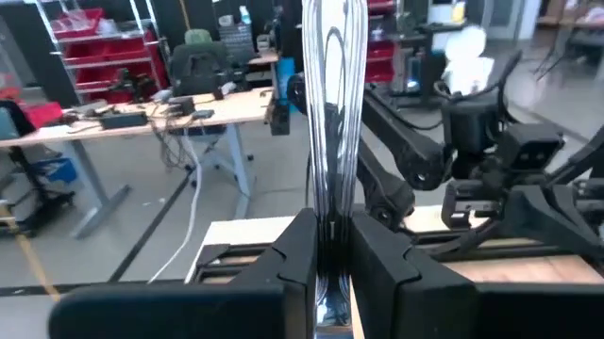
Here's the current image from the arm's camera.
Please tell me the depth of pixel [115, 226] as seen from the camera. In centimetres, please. 232.6 centimetres
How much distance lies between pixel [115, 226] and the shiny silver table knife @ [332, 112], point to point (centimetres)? 270.4 centimetres
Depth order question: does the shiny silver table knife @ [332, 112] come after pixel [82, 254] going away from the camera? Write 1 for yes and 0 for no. 0
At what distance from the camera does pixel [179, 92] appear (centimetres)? 262.0 centimetres
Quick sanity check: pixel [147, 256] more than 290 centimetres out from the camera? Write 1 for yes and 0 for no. 0
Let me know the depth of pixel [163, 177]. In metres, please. 2.972 metres
